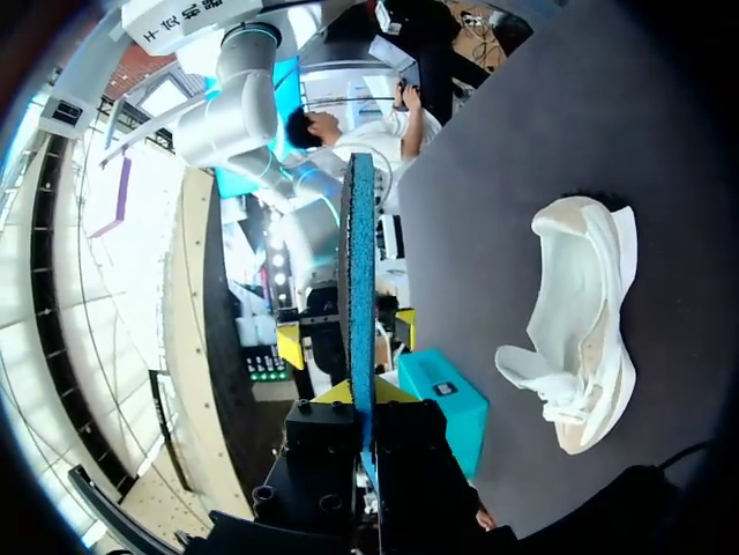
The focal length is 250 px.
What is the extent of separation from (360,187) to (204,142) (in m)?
0.382

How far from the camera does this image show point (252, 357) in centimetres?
610.0

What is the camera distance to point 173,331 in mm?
3953

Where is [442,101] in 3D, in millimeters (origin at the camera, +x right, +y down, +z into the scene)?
(361, -871, 894)

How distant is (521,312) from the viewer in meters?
0.349

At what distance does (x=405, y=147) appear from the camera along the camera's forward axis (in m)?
0.973

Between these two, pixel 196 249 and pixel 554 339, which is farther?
pixel 196 249

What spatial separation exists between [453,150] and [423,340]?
705 mm

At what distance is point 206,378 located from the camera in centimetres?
444.1

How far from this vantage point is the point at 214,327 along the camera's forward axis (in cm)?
520.2

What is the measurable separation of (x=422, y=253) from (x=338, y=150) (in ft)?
2.305

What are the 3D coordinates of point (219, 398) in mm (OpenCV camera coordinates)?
(-3602, 2814, 4696)

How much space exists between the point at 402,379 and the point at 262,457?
710.5cm

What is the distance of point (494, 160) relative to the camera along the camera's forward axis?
349mm

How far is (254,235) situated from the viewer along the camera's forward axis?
18.725 ft

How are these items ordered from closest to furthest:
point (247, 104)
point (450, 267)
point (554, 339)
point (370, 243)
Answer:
point (370, 243) < point (554, 339) < point (247, 104) < point (450, 267)

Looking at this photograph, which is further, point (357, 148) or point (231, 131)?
point (357, 148)

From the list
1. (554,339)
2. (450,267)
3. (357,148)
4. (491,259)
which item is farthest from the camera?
(357,148)

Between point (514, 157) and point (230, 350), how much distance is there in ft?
22.424

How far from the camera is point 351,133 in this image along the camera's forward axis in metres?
1.060

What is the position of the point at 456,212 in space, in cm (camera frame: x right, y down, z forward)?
(21.2, -16.8, 53.8)

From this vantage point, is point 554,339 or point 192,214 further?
point 192,214

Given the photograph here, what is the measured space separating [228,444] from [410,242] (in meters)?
6.454
